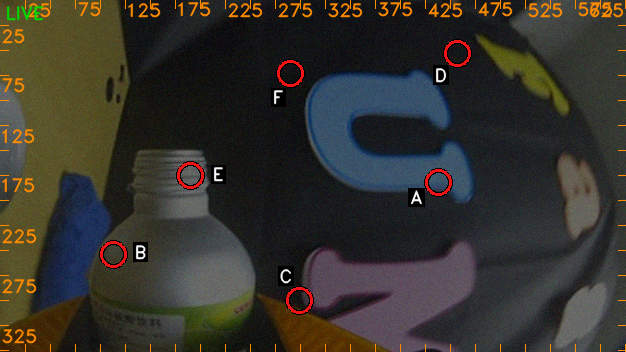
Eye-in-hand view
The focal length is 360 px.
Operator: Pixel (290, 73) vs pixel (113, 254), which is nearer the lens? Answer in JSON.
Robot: {"estimate": "pixel (113, 254)"}
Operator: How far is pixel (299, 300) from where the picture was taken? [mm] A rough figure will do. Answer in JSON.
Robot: {"estimate_mm": 506}
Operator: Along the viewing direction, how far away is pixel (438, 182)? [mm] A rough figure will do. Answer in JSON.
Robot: {"estimate_mm": 608}
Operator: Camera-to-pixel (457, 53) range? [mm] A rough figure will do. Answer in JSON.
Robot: {"estimate_mm": 767}
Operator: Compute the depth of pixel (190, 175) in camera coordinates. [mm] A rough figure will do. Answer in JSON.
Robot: {"estimate_mm": 113}
